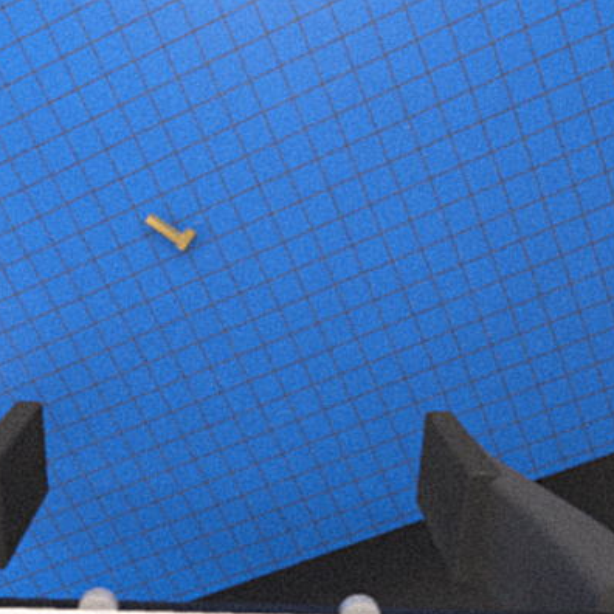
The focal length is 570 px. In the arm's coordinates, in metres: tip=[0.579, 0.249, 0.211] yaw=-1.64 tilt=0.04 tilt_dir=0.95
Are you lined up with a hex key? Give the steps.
Hex key: at (172, 233)
Where the gripper would land: (250, 252)
Error right in the picture ≈ -0.058 m
Error up in the picture ≈ 0.014 m
Picture right, in the arm's axes = (cos(yaw), sin(yaw)) = (cos(-1.64), sin(-1.64)) = (-0.069, -0.998)
Picture up, in the arm's axes = (-sin(yaw), cos(yaw)) = (0.998, -0.069)
Move = error right × picture right + error up × picture up = -0.058 × (-0.069, -0.998) + 0.014 × (0.998, -0.069) = (0.018, 0.057) m
Goal = tip + move = (0.579, 0.249) + (0.018, 0.057) = (0.597, 0.306) m
Length of the move = √(0.018² + 0.057²) = 0.060 m
Lined up (within 0.02 m)? 0.060 ≥ 0.02, so no
